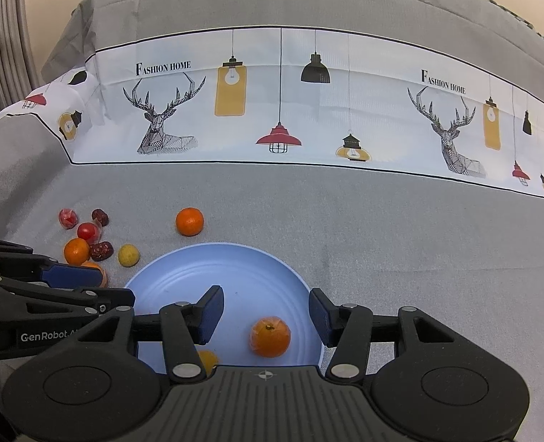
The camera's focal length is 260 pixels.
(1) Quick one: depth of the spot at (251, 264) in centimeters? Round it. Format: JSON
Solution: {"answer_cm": 28}
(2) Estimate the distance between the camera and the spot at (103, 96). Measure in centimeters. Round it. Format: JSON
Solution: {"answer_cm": 49}
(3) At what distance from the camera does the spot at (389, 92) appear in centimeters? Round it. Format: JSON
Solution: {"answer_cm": 47}
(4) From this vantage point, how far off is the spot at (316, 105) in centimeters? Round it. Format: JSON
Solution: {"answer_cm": 49}
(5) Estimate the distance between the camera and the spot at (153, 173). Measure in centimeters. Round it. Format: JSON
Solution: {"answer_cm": 43}
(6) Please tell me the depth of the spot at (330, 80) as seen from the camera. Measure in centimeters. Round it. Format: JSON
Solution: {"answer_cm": 47}
